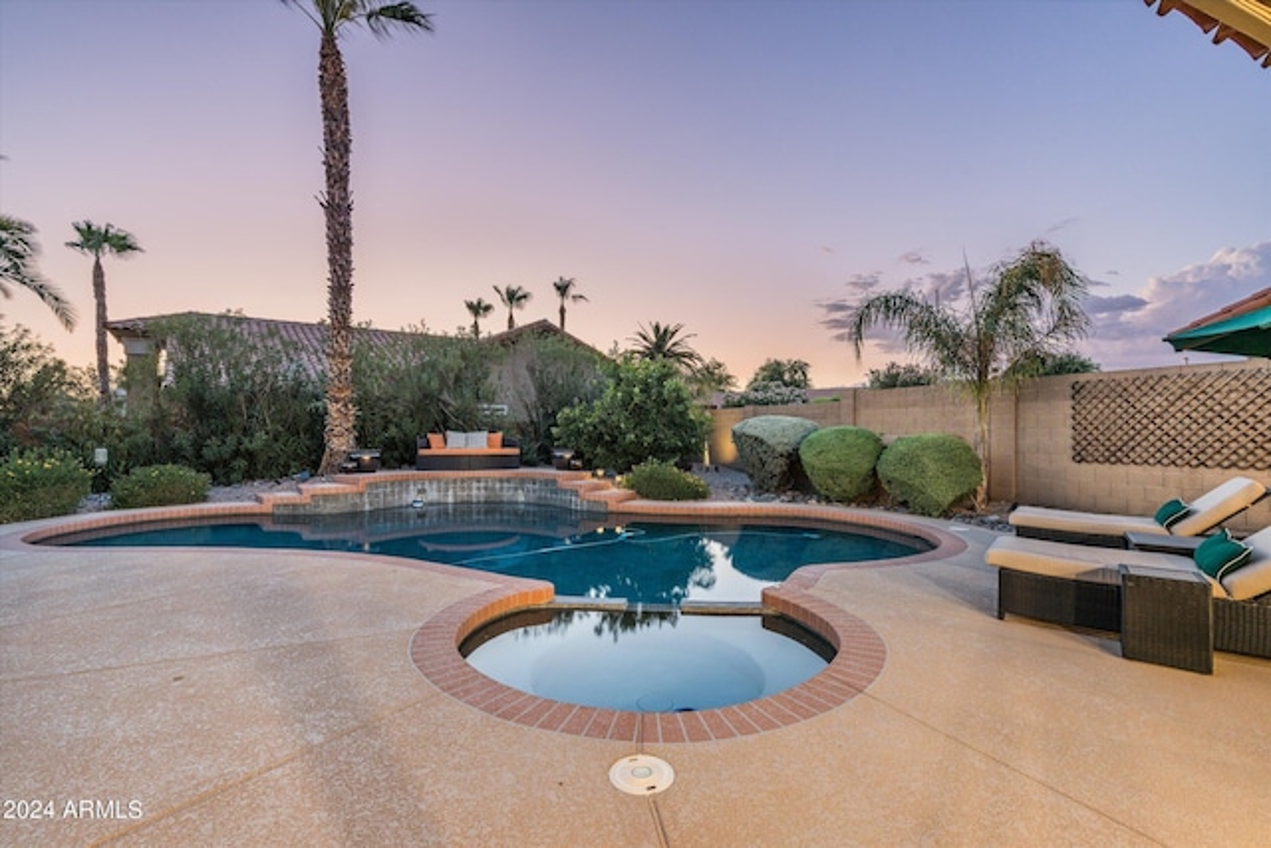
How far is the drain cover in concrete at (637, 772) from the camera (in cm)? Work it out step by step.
Endpoints: (607, 774), (675, 774)
Physical span ~ 28.1 cm
Span in pixels = 675 - 607 = 68 px
Focal length ~ 570 px
Distance from the camera = focal length * physical span / span in pixels = 570 * 28.1 / 68 = 235.5 cm
